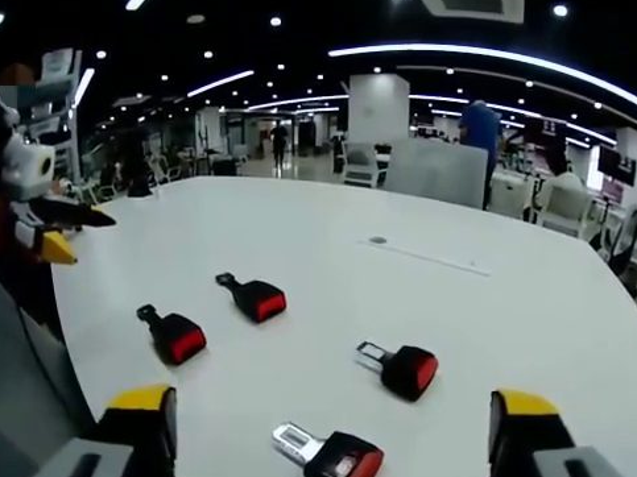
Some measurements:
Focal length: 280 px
camera distance: the spot at 228,98 less than the spot at 431,289?
No.
Camera distance of the spot at 371,117?
511.0 cm.
How far does the camera sit from the spot at 417,258?
53.6 cm.
The spot at 442,464 is how far from the camera?
15.4 cm.
